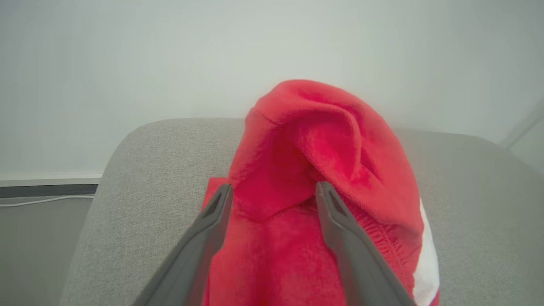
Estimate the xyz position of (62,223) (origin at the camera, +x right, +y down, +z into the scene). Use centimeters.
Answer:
(-55.3, 14.5, 52.5)

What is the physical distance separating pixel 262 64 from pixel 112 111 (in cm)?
37.0

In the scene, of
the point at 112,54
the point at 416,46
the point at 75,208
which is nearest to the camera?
the point at 112,54

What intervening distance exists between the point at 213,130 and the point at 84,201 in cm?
54.1

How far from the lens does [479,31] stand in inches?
16.92

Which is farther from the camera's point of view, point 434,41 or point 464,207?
point 434,41

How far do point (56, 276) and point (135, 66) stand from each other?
49.8cm

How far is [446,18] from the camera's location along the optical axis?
419 mm

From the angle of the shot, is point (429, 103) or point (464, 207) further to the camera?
point (429, 103)

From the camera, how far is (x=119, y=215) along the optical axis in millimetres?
212

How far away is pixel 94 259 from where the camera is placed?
0.592ft

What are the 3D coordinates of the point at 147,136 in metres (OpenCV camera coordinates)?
(-0.192, -0.051, 0.319)

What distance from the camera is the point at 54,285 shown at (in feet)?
1.390

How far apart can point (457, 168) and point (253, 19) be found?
46.3 cm

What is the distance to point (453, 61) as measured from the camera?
0.486 metres

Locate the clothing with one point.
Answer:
(322, 148)

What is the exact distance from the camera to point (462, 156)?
0.349 meters

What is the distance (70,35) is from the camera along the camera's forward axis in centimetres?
36.0
